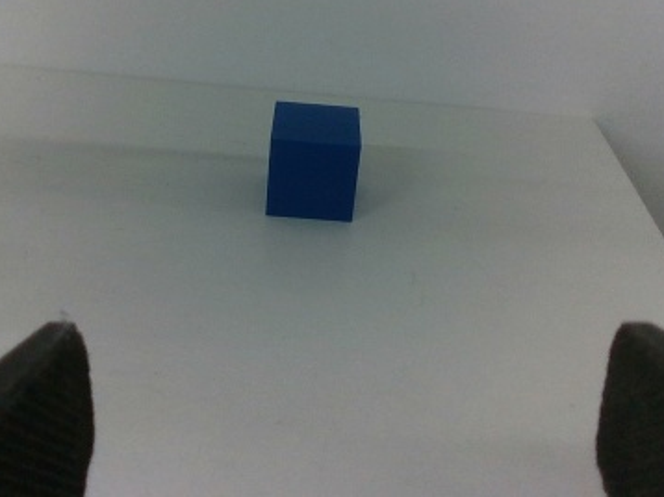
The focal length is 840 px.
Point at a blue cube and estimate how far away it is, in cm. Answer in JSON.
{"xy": [316, 128], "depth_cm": 47.7}
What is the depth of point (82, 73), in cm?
65.1
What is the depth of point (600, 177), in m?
0.574
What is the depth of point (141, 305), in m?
0.410
